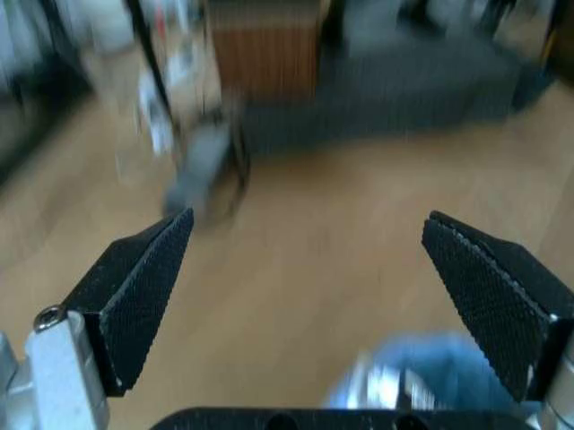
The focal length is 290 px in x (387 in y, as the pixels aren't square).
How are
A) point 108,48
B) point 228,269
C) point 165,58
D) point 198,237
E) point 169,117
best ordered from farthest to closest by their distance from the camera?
point 108,48, point 165,58, point 169,117, point 198,237, point 228,269

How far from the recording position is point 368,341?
528 mm

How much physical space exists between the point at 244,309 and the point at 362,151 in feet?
1.591

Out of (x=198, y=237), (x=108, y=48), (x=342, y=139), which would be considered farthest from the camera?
(x=108, y=48)

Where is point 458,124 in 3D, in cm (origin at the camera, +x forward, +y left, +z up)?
(82.3, -49.0, 19.4)

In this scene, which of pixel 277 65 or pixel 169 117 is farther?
pixel 169 117

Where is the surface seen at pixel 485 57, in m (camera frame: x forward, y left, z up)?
(0.806, -0.555, 0.328)

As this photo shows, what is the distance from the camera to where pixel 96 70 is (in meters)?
1.913

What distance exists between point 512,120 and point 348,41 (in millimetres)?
553

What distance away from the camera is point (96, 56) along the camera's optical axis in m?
2.093

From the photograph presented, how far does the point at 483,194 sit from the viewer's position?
665mm

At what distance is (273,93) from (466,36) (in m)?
0.617

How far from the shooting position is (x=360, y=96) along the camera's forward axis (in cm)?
81.8

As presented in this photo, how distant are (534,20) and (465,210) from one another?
0.894 meters

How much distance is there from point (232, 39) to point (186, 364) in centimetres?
62.5

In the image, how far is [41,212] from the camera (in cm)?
100.5

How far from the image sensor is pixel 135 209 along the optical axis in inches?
35.74

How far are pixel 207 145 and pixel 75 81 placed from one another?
119.0 cm

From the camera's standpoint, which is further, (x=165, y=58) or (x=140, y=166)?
(x=165, y=58)

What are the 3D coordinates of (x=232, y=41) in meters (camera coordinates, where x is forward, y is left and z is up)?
(0.800, 0.146, 0.358)

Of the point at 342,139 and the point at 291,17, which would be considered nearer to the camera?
the point at 291,17

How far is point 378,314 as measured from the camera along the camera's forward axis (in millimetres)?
555

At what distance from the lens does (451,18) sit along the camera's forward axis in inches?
39.52
